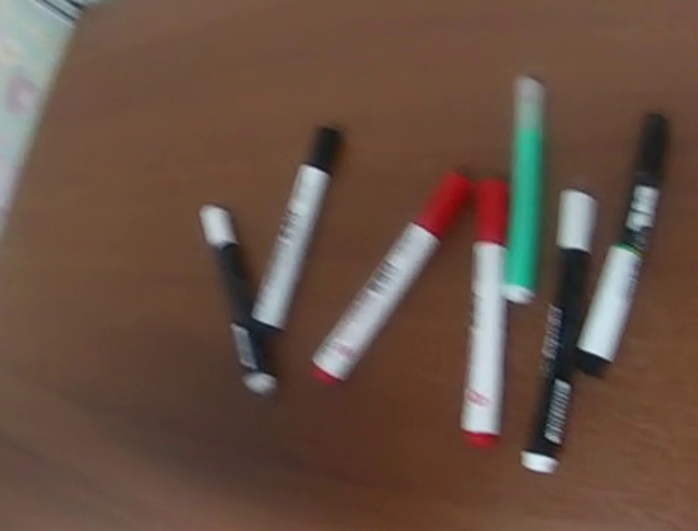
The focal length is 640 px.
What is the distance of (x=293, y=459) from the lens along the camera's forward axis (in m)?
0.377

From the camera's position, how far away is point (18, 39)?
28.47 inches

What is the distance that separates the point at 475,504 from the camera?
31.4cm

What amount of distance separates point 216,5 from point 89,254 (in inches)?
10.59

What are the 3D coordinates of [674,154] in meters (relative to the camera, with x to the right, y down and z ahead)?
(0.186, -0.060, 0.316)

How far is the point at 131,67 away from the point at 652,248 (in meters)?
0.531

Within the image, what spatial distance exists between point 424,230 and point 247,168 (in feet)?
0.562

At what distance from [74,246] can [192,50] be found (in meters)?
0.218

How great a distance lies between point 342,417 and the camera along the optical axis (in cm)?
37.1

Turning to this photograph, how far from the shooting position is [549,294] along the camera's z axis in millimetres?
332

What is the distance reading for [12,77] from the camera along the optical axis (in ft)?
2.362

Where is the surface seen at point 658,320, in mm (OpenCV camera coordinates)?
(162, 28, 297)

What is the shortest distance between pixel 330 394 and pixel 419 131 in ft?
0.573

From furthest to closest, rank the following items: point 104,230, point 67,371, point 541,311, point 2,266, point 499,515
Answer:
point 2,266 → point 104,230 → point 67,371 → point 541,311 → point 499,515

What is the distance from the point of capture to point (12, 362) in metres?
0.560

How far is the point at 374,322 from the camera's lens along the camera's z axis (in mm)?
368

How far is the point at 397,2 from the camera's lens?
1.483 ft

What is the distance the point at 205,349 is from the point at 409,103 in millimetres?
221

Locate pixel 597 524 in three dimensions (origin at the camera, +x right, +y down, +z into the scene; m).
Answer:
(0.129, 0.126, 0.279)

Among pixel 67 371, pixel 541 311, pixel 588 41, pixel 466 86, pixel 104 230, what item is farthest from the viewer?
pixel 104 230

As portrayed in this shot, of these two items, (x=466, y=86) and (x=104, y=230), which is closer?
(x=466, y=86)

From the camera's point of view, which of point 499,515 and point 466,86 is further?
point 466,86

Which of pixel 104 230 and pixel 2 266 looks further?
pixel 2 266
